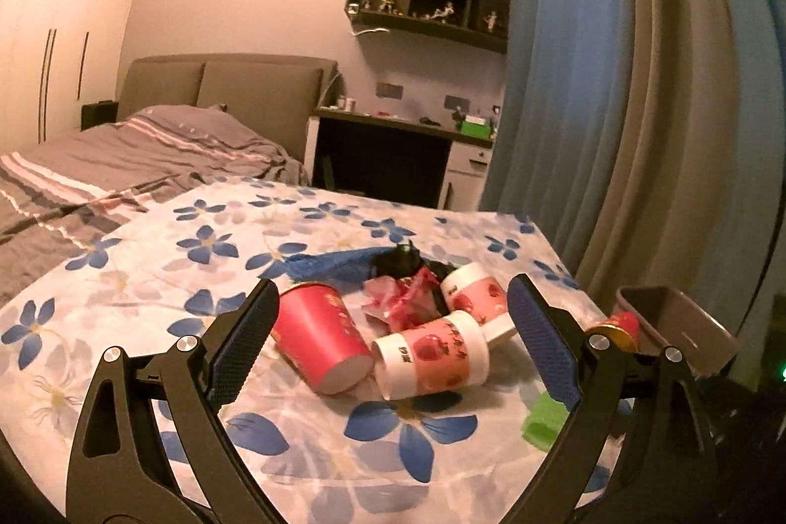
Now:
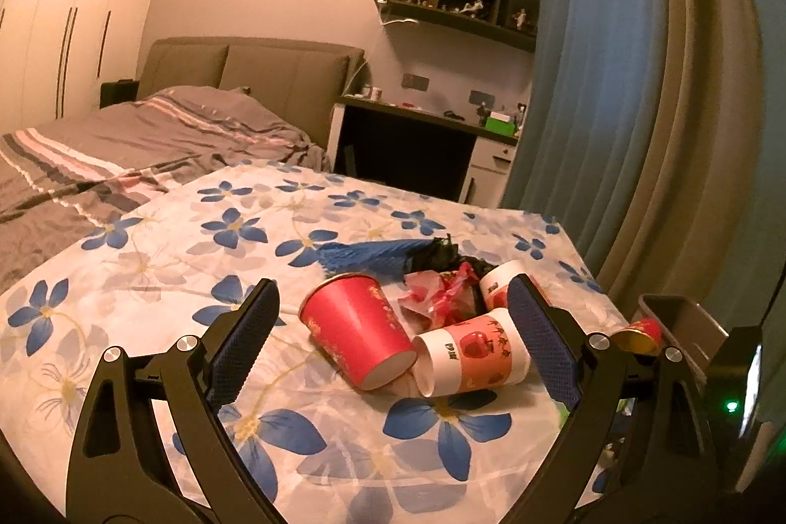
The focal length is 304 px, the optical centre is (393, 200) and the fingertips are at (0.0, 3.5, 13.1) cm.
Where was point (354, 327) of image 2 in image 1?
[310, 334]
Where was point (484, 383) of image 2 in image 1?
[442, 385]
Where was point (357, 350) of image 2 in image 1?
[313, 355]
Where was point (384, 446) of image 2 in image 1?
[344, 448]
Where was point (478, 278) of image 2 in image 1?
[438, 282]
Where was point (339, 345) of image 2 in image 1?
[298, 351]
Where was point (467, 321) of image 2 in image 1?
[423, 325]
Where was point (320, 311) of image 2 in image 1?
[281, 320]
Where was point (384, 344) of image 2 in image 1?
[337, 349]
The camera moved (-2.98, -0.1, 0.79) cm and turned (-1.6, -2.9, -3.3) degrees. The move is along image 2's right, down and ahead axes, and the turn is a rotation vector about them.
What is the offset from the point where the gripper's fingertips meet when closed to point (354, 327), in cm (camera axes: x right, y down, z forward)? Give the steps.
In image 1: (310, 334)
Lens distortion: too large to triangulate
Depth ≈ 20.9 cm
Right of the camera ≈ -2.9 cm
Down from the camera ≈ 9.4 cm
Offset = (right, down, depth) - fingertips = (-2.9, 9.4, 20.9) - (0.0, 3.5, 13.1) = (-2.9, 5.9, 7.8) cm
Would closing now pinch that exact spot? no
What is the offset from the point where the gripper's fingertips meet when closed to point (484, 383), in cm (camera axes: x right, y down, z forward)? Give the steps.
In image 1: (442, 385)
Lens distortion: too large to triangulate
Depth ≈ 19.6 cm
Right of the camera ≈ 7.0 cm
Down from the camera ≈ 14.2 cm
Offset = (right, down, depth) - fingertips = (7.0, 14.2, 19.6) - (0.0, 3.5, 13.1) = (7.0, 10.7, 6.5) cm
Would closing now pinch that exact spot? no
